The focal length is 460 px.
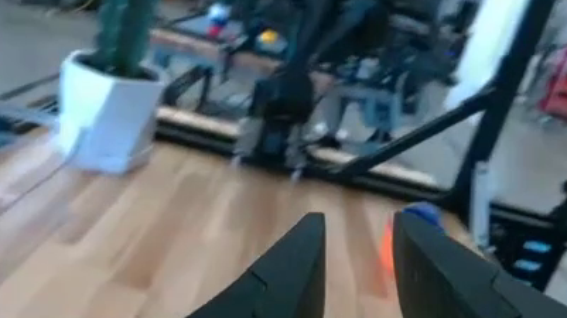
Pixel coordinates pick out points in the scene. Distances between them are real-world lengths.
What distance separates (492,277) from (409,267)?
0.070 feet

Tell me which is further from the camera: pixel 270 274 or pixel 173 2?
pixel 173 2

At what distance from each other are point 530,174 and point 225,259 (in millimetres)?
3816

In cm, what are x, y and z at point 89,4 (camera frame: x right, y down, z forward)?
(-218.3, -175.0, 536.3)

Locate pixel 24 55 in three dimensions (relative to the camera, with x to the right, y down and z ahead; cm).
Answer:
(-196.5, -78.9, 364.8)

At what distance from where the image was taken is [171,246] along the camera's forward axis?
21.48 inches

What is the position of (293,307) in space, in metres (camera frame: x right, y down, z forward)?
(0.001, 0.020, 0.063)

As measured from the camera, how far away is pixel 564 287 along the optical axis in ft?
8.35

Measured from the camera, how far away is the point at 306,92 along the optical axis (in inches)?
30.01

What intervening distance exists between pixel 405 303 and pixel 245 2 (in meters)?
2.31

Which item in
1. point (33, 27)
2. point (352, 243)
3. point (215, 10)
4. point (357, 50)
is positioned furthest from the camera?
point (33, 27)

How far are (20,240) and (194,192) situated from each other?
237mm

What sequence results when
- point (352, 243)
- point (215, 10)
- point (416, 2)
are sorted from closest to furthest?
point (416, 2), point (352, 243), point (215, 10)

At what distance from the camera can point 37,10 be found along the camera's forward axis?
4.90m

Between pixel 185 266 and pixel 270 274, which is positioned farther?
pixel 185 266

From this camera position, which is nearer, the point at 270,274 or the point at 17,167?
the point at 270,274

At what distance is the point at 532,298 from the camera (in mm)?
63

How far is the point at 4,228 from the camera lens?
50.8 centimetres

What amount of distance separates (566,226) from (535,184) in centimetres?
303.1

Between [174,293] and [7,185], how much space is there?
270mm

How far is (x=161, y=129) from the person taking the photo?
0.83m

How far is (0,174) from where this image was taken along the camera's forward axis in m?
0.60

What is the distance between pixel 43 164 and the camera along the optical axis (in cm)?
64.9
